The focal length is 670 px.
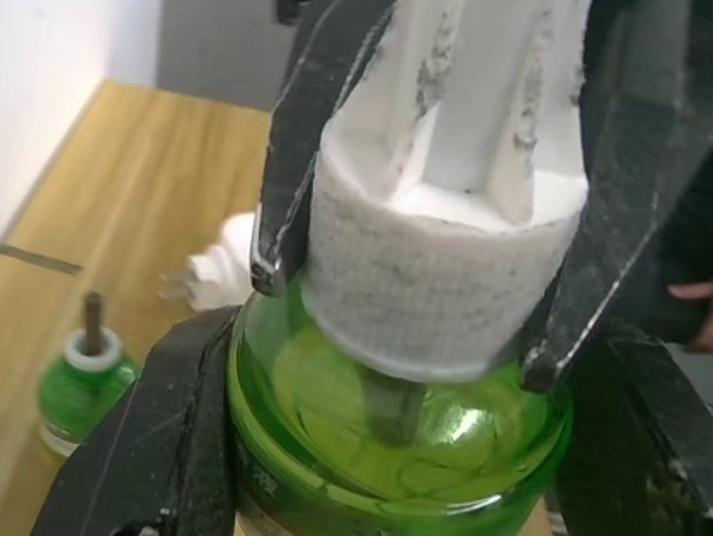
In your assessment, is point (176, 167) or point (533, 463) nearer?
point (533, 463)

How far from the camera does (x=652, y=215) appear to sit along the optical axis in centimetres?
7.0

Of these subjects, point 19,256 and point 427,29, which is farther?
point 19,256

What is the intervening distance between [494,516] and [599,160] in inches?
1.50

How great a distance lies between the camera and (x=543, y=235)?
57 mm

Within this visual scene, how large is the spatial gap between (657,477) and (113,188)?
433 millimetres

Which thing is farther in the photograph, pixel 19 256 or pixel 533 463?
pixel 19 256

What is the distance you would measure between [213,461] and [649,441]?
4.3 cm

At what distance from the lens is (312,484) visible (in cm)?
6.8

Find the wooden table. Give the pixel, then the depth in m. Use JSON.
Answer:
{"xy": [130, 196], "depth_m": 0.443}

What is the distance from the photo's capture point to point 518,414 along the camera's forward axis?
0.068 metres

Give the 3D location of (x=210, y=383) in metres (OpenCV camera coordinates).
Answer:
(-0.016, 0.012, 0.071)

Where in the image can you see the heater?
[220,261]

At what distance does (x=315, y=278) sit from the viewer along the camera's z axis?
0.065m

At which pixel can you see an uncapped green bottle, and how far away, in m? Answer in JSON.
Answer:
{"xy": [82, 382], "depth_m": 0.263}

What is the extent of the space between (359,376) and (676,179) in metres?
0.038

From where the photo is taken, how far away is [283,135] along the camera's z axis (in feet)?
0.246

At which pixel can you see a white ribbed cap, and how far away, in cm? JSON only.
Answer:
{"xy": [470, 121], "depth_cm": 5.6}

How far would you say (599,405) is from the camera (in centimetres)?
7.3

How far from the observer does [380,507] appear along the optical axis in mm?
66

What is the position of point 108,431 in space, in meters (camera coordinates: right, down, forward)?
(-0.024, 0.016, 0.065)
